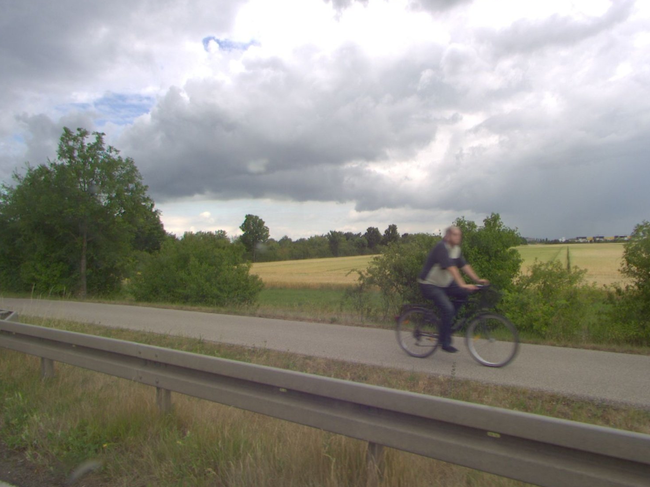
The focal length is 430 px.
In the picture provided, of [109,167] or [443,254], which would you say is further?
[109,167]

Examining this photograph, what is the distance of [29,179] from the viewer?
1601 cm

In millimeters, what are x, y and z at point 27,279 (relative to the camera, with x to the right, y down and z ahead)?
(-11769, 1392, 18266)

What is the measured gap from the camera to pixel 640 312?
7793mm

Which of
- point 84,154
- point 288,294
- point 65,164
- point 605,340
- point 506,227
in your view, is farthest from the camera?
point 288,294

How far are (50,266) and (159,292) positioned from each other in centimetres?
566

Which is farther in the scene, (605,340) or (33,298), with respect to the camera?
(33,298)

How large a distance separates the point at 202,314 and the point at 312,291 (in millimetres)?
14558

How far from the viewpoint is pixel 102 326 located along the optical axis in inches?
375

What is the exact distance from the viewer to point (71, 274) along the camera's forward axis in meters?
18.9

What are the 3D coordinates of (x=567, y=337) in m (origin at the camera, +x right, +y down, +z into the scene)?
(4.59, 1.70, 7.77)

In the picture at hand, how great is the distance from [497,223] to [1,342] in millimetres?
8690

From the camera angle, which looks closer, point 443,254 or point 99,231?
point 443,254

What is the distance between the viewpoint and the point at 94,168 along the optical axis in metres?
15.5

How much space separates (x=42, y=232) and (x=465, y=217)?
1595 cm

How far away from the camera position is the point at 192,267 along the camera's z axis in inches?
555

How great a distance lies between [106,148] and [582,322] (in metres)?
16.7

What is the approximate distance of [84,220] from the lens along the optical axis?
16.8 meters

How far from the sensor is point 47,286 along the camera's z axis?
1789 centimetres

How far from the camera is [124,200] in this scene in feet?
59.4

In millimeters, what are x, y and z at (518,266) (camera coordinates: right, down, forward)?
(4130, 469, 8896)

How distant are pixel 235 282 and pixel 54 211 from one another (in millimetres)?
8408

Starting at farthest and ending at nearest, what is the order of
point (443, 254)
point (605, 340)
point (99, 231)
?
point (99, 231) > point (605, 340) > point (443, 254)
